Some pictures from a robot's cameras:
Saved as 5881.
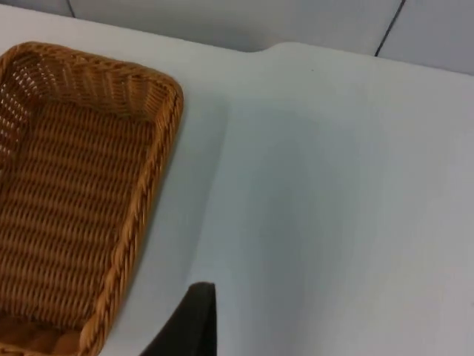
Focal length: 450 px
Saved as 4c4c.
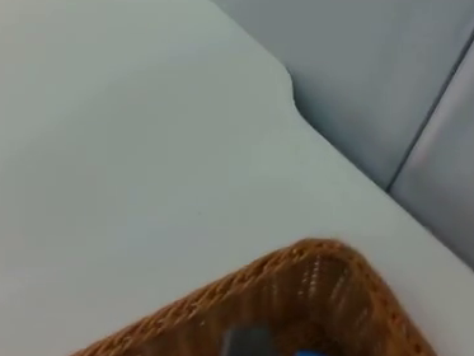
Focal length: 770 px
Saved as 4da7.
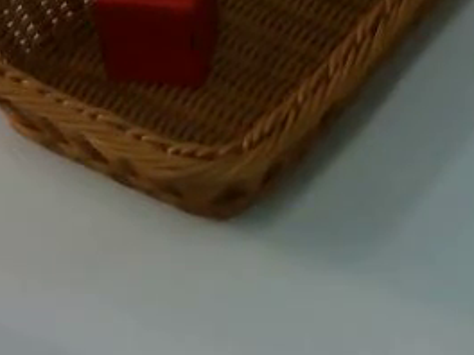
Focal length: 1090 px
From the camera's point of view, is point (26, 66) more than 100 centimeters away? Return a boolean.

false

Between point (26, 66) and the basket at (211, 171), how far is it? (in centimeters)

16.3 centimeters

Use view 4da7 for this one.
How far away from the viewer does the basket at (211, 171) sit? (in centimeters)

44.9 centimeters

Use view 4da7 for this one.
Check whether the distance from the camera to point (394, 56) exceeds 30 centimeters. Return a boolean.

true

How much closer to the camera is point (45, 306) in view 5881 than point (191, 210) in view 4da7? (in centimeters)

8.0 centimeters

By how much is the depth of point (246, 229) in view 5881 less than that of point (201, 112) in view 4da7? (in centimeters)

7.3 centimeters

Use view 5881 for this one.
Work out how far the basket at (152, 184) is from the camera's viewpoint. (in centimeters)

42.8 centimeters

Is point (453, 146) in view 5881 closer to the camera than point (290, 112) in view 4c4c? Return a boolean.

true

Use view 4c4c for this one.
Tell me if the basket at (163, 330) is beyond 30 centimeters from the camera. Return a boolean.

true

